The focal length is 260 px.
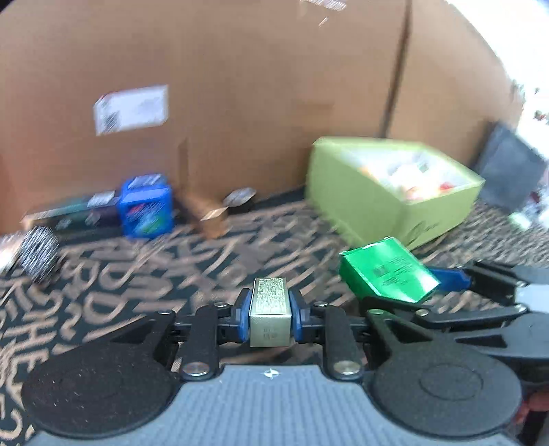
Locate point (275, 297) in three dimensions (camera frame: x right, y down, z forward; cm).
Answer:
(0.1, 3.3, 12.6)

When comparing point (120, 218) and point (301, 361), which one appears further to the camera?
point (120, 218)

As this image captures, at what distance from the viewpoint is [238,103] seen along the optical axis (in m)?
0.277

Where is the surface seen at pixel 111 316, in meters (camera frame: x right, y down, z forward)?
(-0.128, 0.067, 0.165)

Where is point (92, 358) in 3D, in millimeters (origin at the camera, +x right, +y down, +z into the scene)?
(-52, 36, 54)

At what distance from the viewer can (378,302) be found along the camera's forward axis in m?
0.145

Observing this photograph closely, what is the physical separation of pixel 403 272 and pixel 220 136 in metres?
0.248

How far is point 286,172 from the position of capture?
36.5 cm

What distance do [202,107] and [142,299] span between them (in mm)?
214

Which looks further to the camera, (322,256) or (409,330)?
(322,256)

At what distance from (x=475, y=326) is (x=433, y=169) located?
0.448 m

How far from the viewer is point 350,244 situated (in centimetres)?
28.4

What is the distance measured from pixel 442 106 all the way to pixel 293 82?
366 mm

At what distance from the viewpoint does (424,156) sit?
1.429 ft

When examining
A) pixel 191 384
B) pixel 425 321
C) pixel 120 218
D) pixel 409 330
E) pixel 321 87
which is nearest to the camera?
pixel 191 384

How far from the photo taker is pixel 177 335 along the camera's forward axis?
8.8 centimetres

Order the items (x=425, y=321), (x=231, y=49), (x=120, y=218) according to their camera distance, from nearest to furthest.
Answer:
(x=425, y=321)
(x=231, y=49)
(x=120, y=218)

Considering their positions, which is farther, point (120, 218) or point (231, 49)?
point (120, 218)

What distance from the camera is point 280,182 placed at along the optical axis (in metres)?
0.369

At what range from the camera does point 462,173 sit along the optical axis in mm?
367

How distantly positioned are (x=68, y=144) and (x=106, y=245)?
12.7cm

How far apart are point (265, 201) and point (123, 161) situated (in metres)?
0.192

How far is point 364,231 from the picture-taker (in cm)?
28.1
